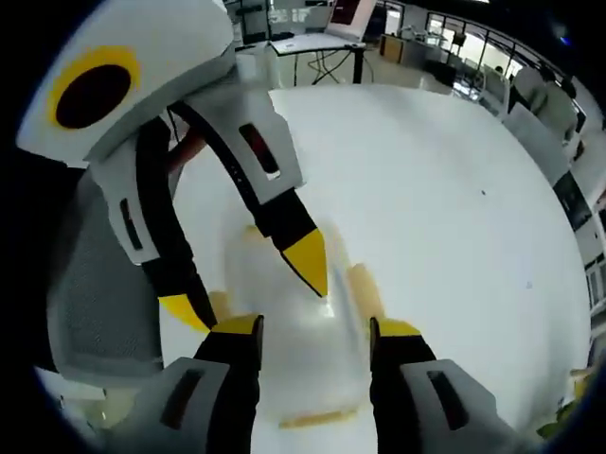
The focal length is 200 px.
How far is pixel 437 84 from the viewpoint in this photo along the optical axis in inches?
93.86

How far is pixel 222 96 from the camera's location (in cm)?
6.1

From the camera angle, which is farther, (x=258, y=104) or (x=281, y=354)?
(x=281, y=354)

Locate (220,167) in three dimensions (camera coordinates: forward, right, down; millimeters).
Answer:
(333, -167, -116)

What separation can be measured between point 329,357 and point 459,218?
282 millimetres

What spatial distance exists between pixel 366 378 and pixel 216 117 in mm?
253

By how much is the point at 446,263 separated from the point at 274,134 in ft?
0.880

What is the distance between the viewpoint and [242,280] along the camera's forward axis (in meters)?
0.231

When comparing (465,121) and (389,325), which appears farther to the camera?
(465,121)

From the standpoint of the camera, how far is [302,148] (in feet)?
1.127

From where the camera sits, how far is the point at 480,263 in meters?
0.222

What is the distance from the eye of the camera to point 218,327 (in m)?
0.084

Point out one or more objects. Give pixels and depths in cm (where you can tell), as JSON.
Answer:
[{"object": "chair", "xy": [85, 284]}, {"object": "container", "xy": [317, 374], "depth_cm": 17.6}]

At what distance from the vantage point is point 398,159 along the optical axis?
1.070 ft

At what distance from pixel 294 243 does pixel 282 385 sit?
7.17 inches

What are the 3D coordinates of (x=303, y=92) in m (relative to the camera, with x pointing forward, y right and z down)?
(0.486, -0.020, -0.405)

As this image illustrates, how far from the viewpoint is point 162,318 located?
0.204 m

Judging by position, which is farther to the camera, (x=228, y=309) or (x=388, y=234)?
(x=388, y=234)
